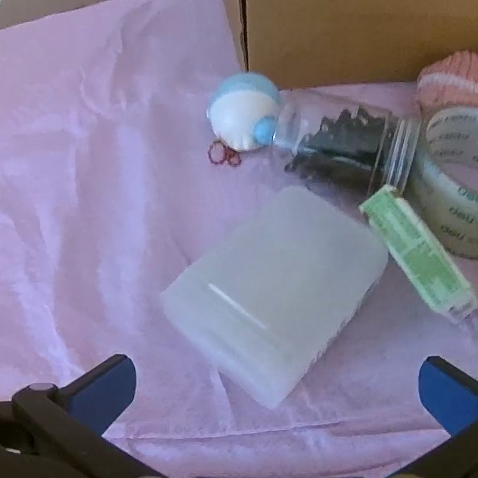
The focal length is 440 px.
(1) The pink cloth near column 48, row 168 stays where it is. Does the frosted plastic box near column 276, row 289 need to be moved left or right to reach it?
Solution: Left
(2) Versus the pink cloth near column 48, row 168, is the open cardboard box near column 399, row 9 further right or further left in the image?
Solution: Right
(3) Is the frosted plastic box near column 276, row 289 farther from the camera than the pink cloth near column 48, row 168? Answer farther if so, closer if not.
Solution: Closer
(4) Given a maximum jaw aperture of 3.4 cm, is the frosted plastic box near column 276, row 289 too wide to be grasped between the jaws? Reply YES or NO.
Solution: YES
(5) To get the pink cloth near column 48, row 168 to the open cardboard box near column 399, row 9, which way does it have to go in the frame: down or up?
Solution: Up
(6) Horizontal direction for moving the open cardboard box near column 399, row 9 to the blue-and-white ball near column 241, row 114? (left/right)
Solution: Left
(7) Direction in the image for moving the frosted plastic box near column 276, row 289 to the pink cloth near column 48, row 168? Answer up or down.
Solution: Up
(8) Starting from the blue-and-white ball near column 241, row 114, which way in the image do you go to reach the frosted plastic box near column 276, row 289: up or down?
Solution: Down
